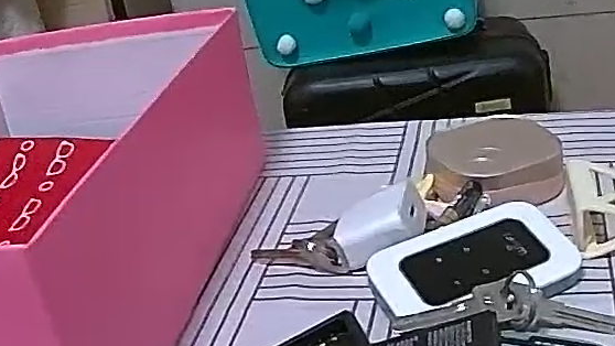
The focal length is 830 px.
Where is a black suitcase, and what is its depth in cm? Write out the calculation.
Position in the image: (419, 83)
Edges: (284, 80), (550, 62)
Apparent span = √((550 - 284)² + (80 - 62)²) = 267 px
Actual span ≈ 35.7 cm
Depth = focal length · actual span / apparent span = 830 · 35.7 / 267 = 111.0 cm
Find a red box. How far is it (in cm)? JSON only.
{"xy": [22, 193], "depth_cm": 49.8}
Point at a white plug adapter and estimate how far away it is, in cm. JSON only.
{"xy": [380, 220], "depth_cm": 43.0}
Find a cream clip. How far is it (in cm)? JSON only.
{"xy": [612, 204], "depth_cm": 42.3}
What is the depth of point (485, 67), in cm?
105.8
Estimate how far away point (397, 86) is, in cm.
106.3
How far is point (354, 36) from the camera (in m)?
1.087
